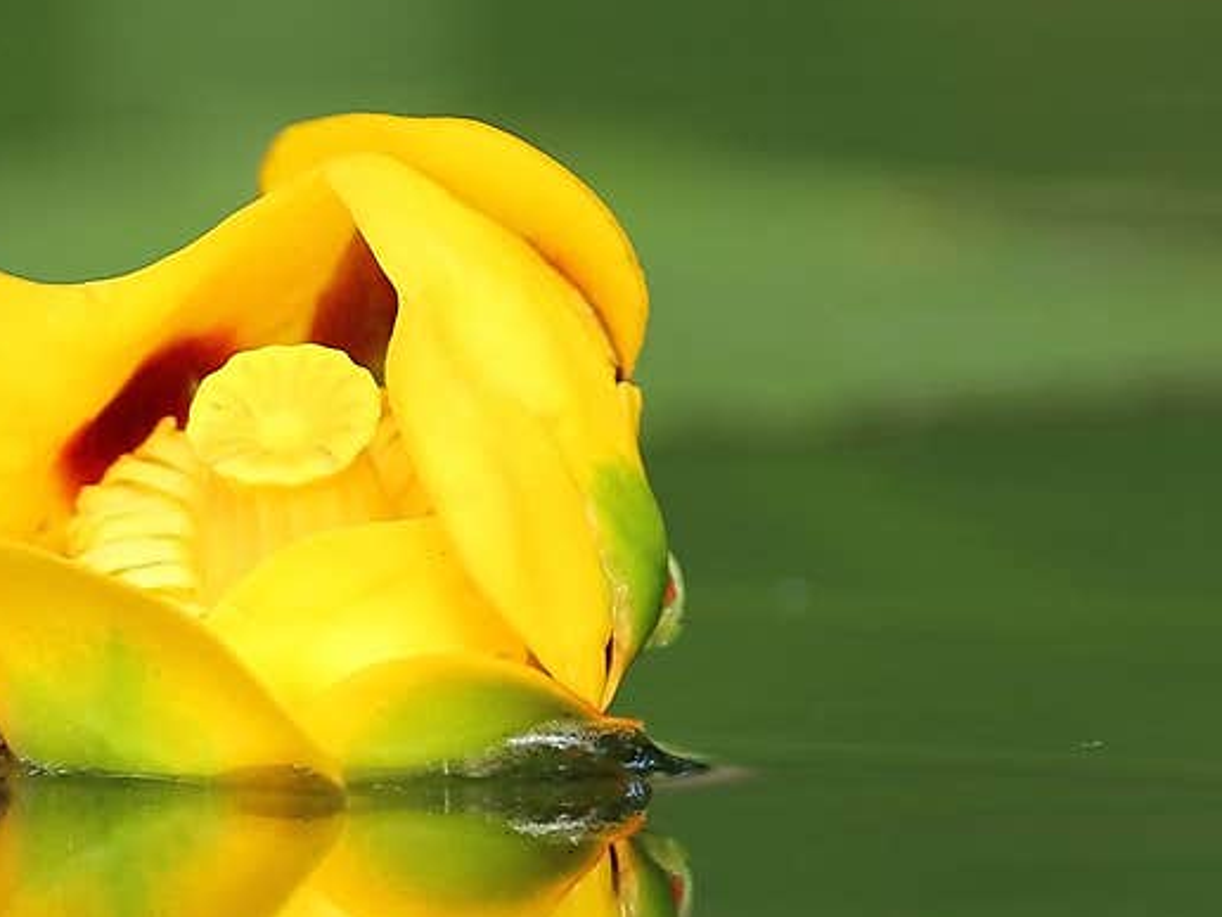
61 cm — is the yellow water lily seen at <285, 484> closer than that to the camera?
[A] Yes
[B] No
[A] Yes
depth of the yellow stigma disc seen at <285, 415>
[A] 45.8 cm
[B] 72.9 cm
[A] 45.8 cm
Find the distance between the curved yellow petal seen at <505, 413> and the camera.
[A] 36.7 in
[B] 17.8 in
[B] 17.8 in
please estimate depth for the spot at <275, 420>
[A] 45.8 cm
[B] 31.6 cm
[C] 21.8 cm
[A] 45.8 cm
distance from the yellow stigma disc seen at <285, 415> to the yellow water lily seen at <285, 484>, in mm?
5 mm
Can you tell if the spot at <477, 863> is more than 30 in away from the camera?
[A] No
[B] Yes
[A] No
